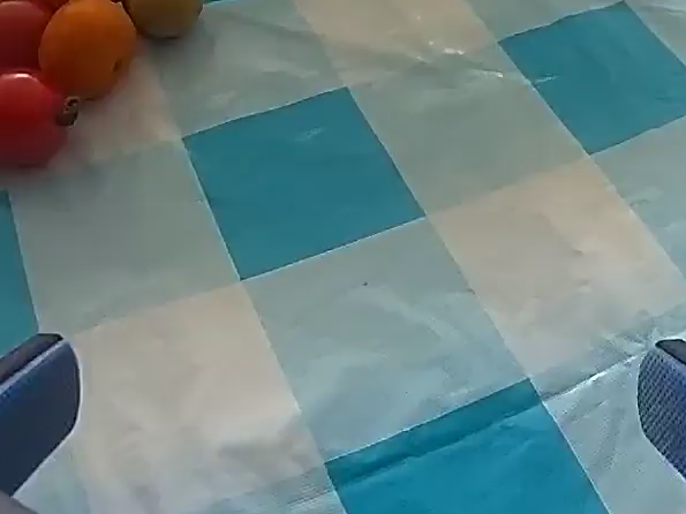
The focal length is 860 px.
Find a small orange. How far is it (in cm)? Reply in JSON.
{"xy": [84, 55], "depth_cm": 25.5}
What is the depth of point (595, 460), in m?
0.195
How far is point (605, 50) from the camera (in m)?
0.289
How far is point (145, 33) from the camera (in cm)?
29.1
